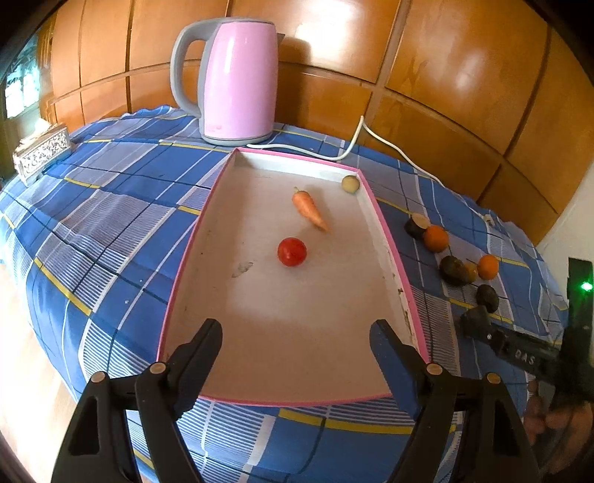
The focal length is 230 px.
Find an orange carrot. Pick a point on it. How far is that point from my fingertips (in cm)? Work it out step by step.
Where the fingertips would meet: pixel (294, 317), depth ≈ 13.1 cm
Orange carrot: pixel (310, 209), depth ≈ 24.7 cm
Forward = object depth − fingertip depth = 24.7 − 13.1 = 11.6 cm
Right of the fingertips ≈ 1.7 cm
Down from the fingertips ≈ -8.8 cm
Total distance = √(forward² + right² + down²) = √(11.6² + 1.7² + (-8.8)²) = 14.7 cm
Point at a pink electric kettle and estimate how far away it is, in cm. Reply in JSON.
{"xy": [238, 80], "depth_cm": 27.1}
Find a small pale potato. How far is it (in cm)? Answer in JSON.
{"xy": [350, 184], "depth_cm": 30.0}
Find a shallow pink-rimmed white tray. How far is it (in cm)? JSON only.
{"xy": [386, 230], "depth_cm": 22.9}
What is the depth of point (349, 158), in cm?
40.9
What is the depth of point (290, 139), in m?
0.411
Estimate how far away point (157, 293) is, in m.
0.164
